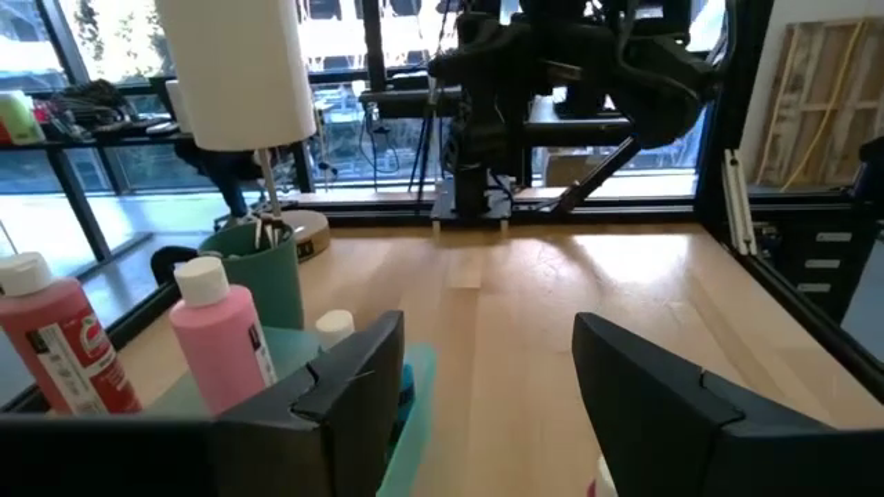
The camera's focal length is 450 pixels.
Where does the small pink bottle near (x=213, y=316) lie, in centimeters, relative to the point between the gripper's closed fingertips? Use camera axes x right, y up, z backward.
(-15.3, -2.0, -16.4)
